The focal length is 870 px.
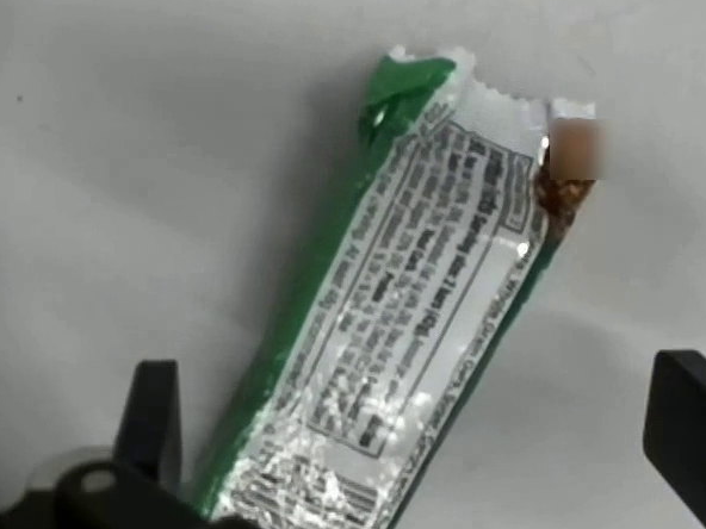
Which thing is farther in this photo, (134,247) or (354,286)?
(134,247)

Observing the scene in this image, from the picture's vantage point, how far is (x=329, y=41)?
17.4 cm

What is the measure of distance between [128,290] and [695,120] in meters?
0.121

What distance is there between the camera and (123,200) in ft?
0.588

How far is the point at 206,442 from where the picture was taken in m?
0.192

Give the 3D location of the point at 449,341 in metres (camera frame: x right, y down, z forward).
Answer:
(0.017, 0.014, 0.162)

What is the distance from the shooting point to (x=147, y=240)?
182 millimetres

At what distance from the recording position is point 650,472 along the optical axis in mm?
202

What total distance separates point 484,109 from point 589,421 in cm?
7.3

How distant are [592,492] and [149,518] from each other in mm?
130

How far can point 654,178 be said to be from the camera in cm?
18.6

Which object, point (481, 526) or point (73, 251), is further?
point (481, 526)

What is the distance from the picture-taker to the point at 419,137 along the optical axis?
0.163 meters

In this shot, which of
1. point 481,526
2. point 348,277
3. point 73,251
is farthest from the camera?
point 481,526

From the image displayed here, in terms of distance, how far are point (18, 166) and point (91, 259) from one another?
0.081 feet

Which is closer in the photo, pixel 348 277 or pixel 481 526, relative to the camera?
pixel 348 277

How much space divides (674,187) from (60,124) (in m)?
0.126

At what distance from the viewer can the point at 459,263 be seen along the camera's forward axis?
6.27 inches

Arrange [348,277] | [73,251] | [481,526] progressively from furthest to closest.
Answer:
1. [481,526]
2. [73,251]
3. [348,277]

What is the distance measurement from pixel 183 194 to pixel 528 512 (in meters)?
0.106

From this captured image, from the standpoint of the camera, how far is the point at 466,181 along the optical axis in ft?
0.531

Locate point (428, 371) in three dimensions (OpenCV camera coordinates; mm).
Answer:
(14, 20, 163)

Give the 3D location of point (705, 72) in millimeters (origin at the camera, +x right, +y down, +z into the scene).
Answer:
(68, -38, 181)
